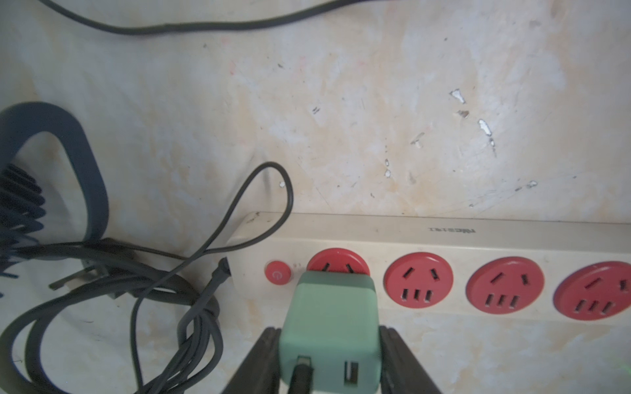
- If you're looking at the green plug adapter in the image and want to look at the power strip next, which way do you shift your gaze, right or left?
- right
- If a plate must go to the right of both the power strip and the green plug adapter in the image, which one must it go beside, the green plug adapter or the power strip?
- the power strip
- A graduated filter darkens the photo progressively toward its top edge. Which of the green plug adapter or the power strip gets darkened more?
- the power strip
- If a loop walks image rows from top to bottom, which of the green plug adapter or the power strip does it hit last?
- the green plug adapter
